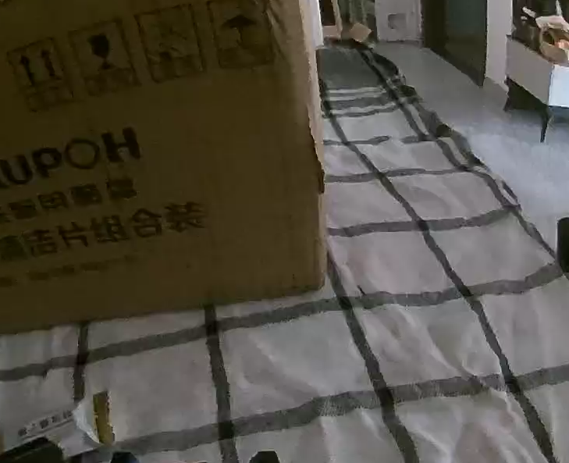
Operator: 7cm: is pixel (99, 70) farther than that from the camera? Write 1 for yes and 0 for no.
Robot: 1
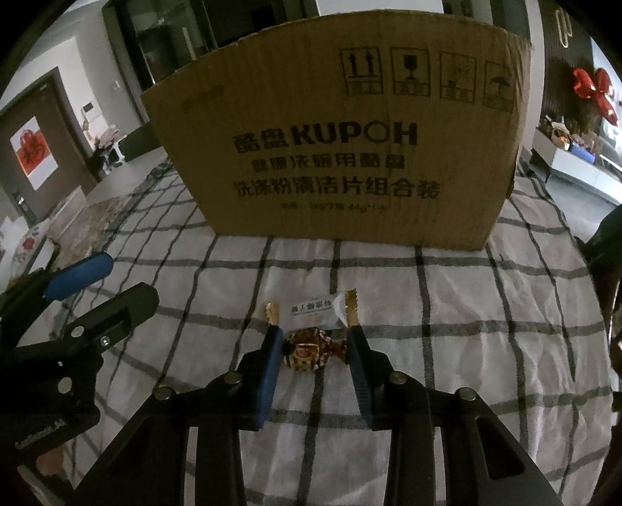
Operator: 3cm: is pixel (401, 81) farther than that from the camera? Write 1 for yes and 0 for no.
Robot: 1
